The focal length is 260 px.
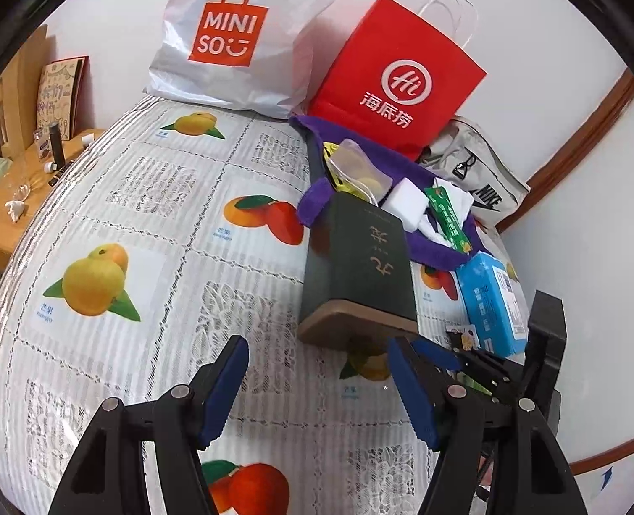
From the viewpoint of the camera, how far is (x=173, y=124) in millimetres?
267

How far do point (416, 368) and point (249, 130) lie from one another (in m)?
0.349

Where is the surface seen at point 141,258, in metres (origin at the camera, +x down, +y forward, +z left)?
(-0.001, 0.169, 0.138)

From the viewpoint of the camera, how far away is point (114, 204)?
0.586 feet

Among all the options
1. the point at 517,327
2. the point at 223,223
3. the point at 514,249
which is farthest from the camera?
the point at 514,249

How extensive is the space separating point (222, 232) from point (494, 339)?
352 mm

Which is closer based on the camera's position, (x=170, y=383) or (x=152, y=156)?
(x=170, y=383)

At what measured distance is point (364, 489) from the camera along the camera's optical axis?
0.464ft

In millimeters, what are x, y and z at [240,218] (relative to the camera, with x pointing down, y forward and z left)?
(-37, 237, 72)

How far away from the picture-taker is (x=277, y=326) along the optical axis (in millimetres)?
196

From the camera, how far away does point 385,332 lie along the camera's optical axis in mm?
174

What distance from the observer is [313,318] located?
0.567 feet

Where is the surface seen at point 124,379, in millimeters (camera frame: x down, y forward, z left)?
(77, 119, 126)

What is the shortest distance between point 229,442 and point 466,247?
0.424 m

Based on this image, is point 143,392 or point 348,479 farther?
point 348,479

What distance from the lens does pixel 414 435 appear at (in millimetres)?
188

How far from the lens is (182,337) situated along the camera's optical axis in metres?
0.156

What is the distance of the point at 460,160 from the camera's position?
46.2 cm

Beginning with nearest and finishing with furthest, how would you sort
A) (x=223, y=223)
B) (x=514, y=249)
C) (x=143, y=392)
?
(x=143, y=392), (x=223, y=223), (x=514, y=249)

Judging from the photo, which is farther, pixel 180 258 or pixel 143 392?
pixel 180 258

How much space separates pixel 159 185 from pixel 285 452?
0.842ft

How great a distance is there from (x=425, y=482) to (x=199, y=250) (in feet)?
0.992

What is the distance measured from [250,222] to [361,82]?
308 mm
